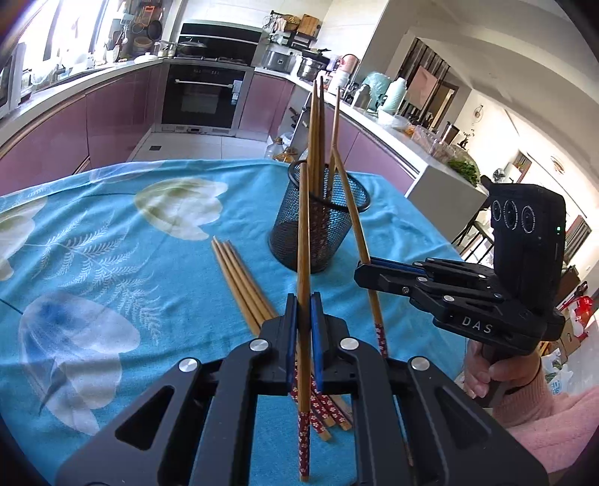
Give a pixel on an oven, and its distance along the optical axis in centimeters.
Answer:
(204,97), 175.3 centimeters

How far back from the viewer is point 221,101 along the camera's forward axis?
1.839m

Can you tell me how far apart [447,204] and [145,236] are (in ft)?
3.227

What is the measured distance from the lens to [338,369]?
0.071 m

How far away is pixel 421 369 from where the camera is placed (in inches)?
2.44

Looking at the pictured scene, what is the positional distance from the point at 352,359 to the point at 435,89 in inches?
179.69

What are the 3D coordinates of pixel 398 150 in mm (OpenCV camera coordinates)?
(349, -328, 731)

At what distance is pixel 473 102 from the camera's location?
304.7 centimetres

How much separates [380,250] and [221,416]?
1.077 ft

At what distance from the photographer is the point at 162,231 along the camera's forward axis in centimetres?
22.6

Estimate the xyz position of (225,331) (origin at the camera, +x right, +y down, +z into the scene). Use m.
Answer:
(-0.065, 0.077, 0.180)

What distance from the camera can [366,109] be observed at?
47.18 inches

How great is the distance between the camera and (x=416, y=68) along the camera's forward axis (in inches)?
97.55

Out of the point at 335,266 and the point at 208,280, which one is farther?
the point at 335,266

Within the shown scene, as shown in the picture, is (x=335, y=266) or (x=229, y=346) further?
(x=335, y=266)

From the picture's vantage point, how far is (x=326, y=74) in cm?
149.4

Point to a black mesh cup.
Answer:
(318, 224)

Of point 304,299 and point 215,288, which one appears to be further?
point 215,288

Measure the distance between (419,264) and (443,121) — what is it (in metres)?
4.878

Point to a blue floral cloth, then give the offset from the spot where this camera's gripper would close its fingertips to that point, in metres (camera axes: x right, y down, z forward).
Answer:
[112,243], offset (-0.203, -0.032, 0.057)
